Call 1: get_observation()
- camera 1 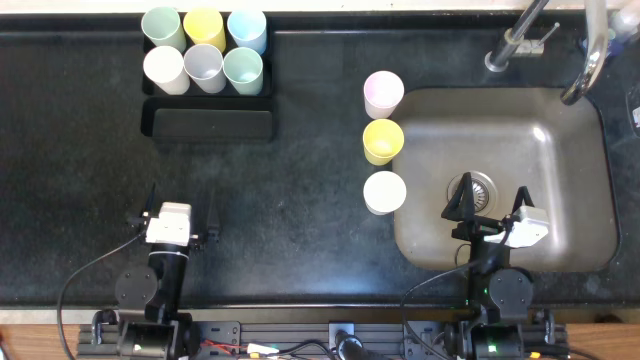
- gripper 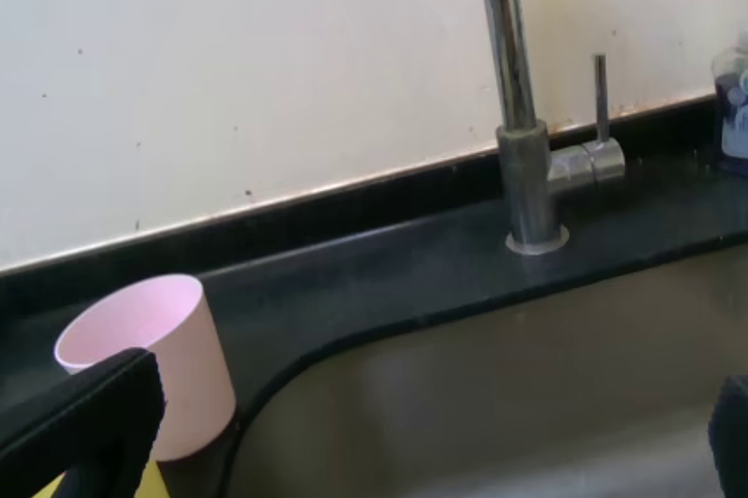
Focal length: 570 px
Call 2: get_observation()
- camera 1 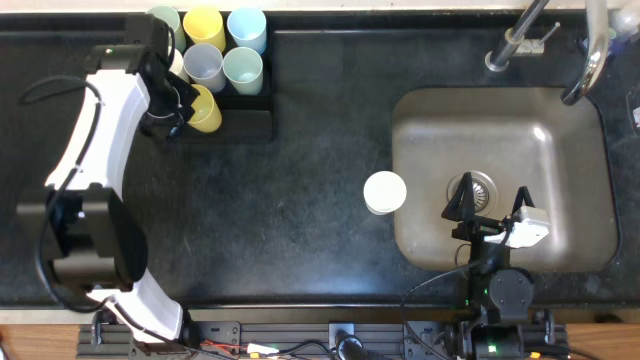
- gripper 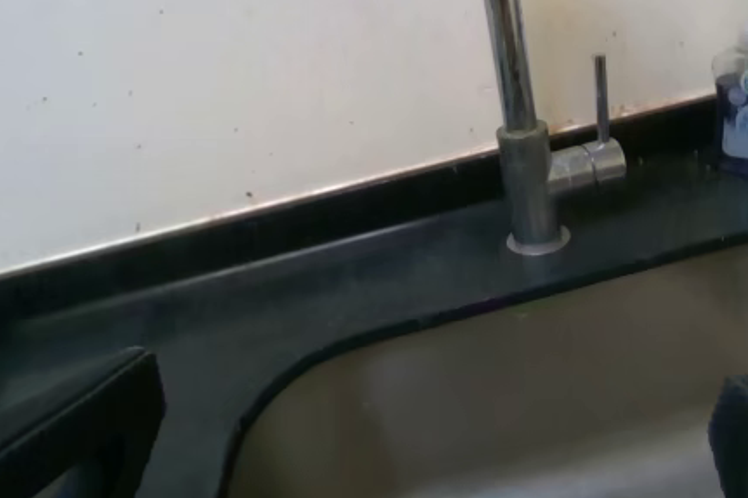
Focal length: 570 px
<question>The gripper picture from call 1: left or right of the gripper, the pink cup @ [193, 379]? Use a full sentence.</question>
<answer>With the gripper as reference, the pink cup @ [193, 379] sits to the left.</answer>
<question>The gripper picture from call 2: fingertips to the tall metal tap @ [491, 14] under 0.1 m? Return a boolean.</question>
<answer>false</answer>
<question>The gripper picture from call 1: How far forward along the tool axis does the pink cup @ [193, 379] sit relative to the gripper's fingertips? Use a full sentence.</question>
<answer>The forward offset of the pink cup @ [193, 379] from the gripper's fingertips along the tool axis is 0.149 m.</answer>
